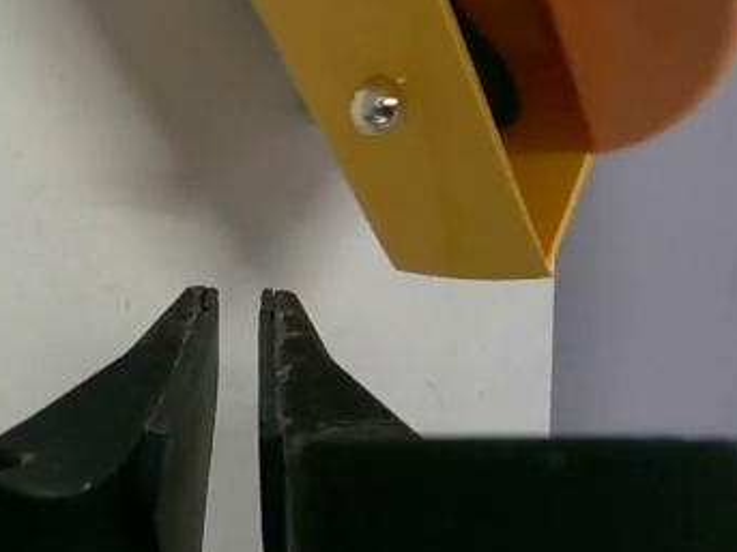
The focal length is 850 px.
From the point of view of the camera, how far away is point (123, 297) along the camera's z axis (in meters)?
0.40

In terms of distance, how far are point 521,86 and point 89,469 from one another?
407mm

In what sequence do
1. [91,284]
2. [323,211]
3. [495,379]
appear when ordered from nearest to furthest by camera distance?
[91,284], [323,211], [495,379]

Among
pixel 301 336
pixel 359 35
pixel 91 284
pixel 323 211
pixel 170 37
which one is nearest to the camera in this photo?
pixel 301 336

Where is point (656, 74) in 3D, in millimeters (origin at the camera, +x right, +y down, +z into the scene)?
(123, -87, 372)

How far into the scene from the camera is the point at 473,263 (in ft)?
1.26

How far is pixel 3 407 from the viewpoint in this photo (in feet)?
1.14

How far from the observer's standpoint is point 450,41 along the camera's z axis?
298 millimetres

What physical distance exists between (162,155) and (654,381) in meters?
0.60

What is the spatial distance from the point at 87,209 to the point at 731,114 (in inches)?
25.78

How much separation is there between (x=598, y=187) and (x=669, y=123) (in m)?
0.50

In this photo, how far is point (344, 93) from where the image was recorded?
1.098ft

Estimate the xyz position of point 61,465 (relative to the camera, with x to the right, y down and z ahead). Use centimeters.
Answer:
(-2.7, 1.6, 7.2)

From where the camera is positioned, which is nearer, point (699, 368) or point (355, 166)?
point (355, 166)

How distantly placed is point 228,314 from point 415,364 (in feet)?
0.67

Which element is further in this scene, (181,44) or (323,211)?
(323,211)

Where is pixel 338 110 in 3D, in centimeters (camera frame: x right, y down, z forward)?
(-1.2, -6.8, 34.3)

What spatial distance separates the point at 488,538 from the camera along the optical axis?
34 millimetres

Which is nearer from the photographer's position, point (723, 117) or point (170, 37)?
point (170, 37)

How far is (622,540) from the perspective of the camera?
34 mm

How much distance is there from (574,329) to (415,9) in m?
0.65

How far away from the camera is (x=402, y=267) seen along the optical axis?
1.355 ft

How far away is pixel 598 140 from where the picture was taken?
0.41 m
